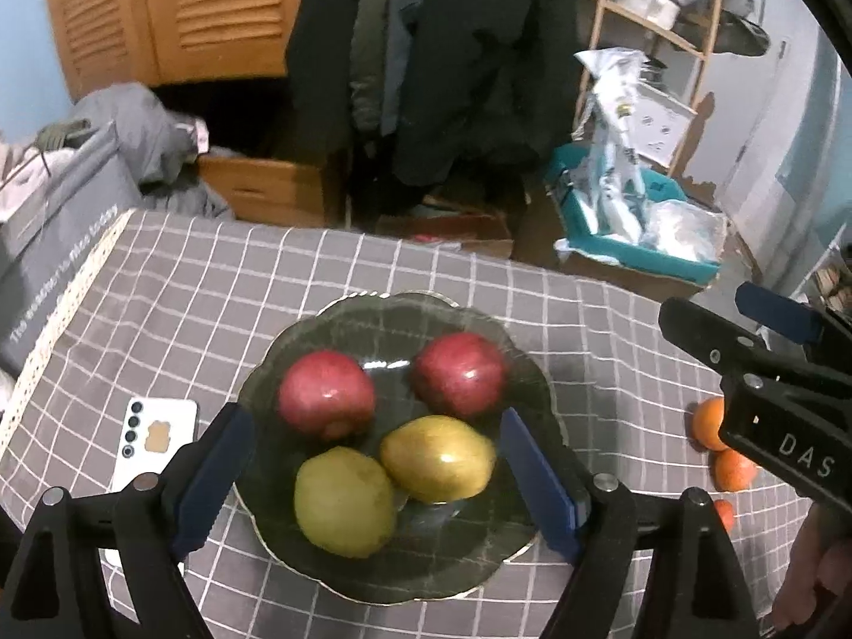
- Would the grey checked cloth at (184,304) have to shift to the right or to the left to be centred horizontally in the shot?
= right
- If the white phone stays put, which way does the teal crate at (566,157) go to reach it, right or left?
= left
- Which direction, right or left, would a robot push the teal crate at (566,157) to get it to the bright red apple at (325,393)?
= left
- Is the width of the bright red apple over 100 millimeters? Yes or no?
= no
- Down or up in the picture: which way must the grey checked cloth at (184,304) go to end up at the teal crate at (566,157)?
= up
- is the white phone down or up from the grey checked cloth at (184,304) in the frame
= down
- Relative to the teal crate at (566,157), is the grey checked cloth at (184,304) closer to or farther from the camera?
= closer
